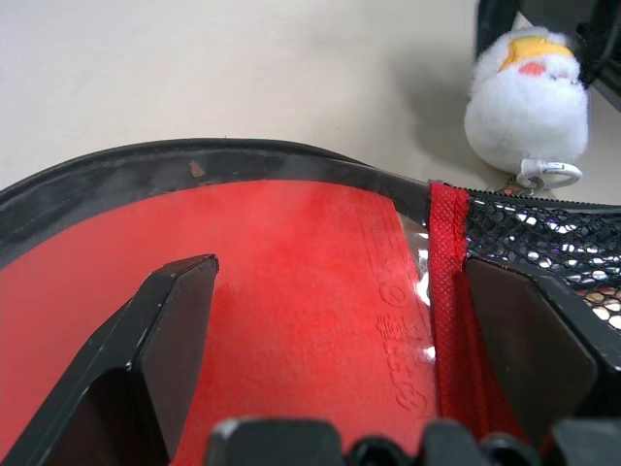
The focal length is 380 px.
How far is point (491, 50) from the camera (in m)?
0.16
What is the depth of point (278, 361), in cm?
10.0
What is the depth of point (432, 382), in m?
0.10
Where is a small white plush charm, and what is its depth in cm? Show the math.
Pixel: (525, 123)
Endpoints: (526, 29), (526, 186)
Apparent size = 186 - 29 = 157 px
Real size ≈ 6.3 cm
Distance = focal length · real size / apparent size = 380 · 6.3 / 157 = 15.2 cm
